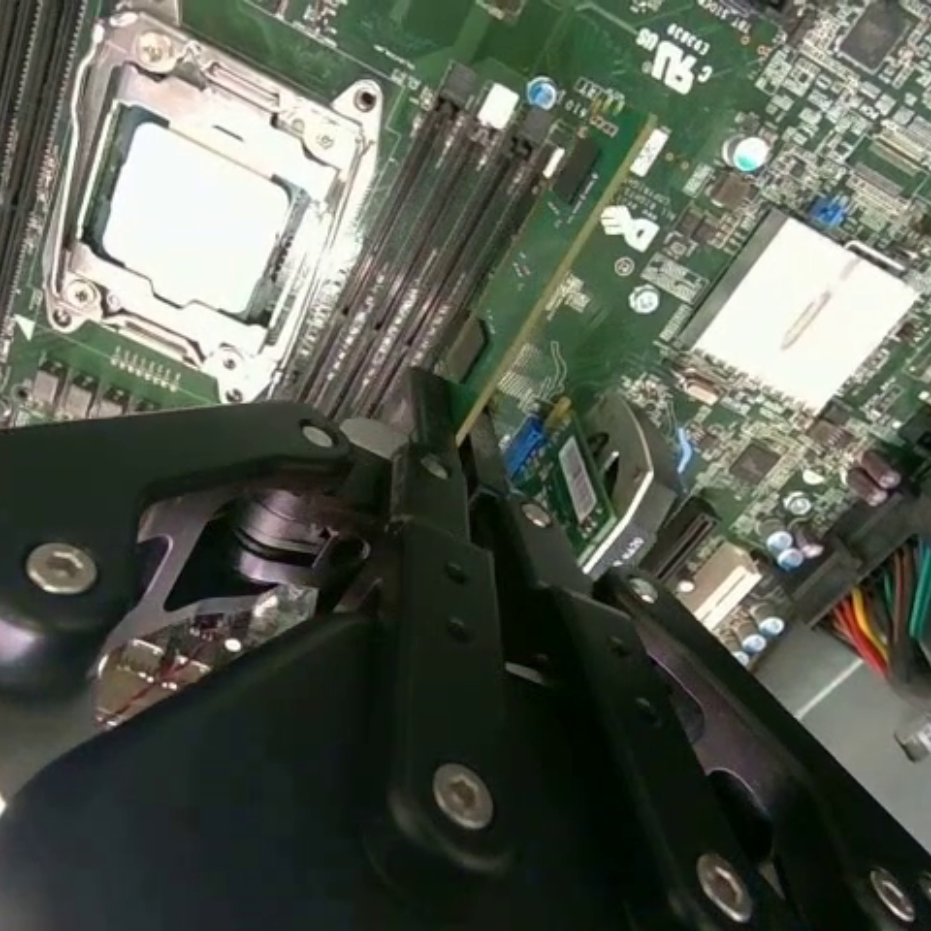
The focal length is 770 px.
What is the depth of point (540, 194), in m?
0.194
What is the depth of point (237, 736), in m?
0.067
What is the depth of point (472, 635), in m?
0.084
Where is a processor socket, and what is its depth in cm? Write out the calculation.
Location: (216, 185)
Endpoints: (62, 170), (352, 257)
Size in pixels = sqrt((352 - 62)^2 + (257 - 170)^2) = 303 px
Real size ≈ 8.1 cm
Depth = focal length * real size / size in pixels = 770 * 8.1 / 303 = 20.6 cm
